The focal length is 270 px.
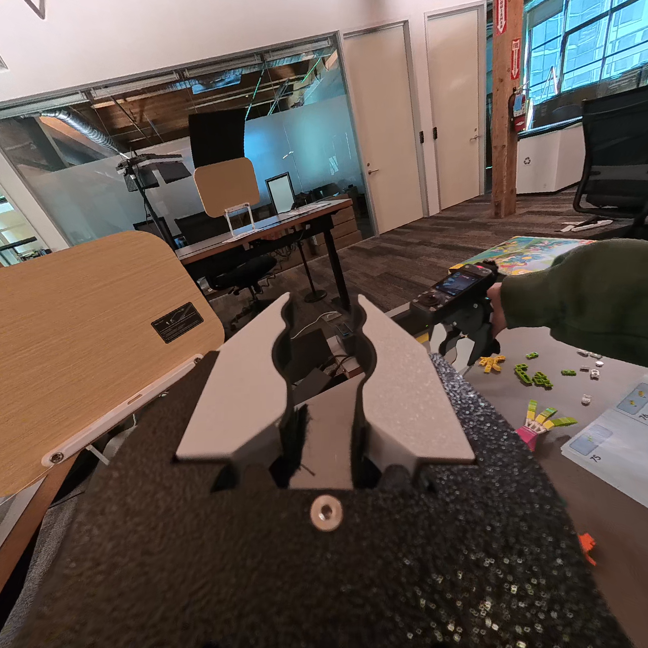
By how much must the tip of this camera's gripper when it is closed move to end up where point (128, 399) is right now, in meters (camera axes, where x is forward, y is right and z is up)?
(0.234, -0.278, -0.123)

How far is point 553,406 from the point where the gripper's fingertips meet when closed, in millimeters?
418

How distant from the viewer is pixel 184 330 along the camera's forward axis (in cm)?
45.0

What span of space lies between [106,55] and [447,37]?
4.08 m

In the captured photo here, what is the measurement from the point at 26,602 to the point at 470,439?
648 millimetres

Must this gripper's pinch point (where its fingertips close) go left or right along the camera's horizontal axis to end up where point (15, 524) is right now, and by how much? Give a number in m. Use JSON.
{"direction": "left", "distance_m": 0.421}

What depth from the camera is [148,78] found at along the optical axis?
2802 millimetres

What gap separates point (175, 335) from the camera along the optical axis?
440mm

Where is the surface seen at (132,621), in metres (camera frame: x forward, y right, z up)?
(0.038, -0.027, -0.042)

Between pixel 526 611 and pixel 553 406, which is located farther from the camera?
pixel 553 406

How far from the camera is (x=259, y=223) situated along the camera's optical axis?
2.00 meters

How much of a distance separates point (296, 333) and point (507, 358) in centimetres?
184.9

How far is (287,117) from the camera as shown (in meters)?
3.37

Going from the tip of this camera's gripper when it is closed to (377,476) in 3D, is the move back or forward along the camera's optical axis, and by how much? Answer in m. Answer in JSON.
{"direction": "forward", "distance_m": 0.215}

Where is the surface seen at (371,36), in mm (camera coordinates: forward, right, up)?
(3355, 589, 3551)

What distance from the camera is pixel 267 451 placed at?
0.227 feet

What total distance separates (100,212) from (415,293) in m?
3.55

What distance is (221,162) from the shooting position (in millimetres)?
1359

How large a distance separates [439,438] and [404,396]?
0.047ft

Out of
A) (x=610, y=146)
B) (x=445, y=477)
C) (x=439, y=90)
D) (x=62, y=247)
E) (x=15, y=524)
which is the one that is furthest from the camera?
(x=439, y=90)

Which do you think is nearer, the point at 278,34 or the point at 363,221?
the point at 278,34

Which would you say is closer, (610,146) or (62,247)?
(610,146)

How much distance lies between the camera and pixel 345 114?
3.60 m

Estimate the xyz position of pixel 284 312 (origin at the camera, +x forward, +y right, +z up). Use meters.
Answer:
(0.117, -0.017, 0.005)

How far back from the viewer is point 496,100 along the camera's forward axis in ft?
9.43

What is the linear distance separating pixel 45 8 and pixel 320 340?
159.95 inches

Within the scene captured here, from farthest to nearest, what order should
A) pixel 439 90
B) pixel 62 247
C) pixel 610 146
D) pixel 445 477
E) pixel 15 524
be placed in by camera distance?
pixel 439 90 → pixel 62 247 → pixel 610 146 → pixel 15 524 → pixel 445 477
